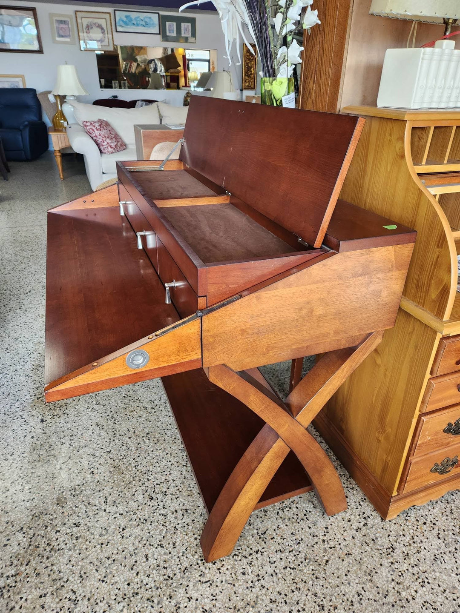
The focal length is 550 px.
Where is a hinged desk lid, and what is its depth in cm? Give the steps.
Pixel: (273, 158)
Endpoints: (185, 125), (341, 184)
Size in the image = √((341 − 185)² + (184 − 125)²) = 167 px
True size ≈ 51.4 cm
Depth = focal length × true size / size in the image = 550 × 51.4 / 167 = 169.3 cm
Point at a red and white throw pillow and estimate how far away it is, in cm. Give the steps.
Pixel: (104, 136)
Endpoints: (83, 121), (121, 150)
Size in the image = √((121 − 83)² + (150 − 121)²) = 48 px
True size ≈ 41.2 cm
Depth = focal length × true size / size in the image = 550 × 41.2 / 48 = 472.1 cm
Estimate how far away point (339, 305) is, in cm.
160.5
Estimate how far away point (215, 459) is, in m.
2.04
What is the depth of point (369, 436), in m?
1.98
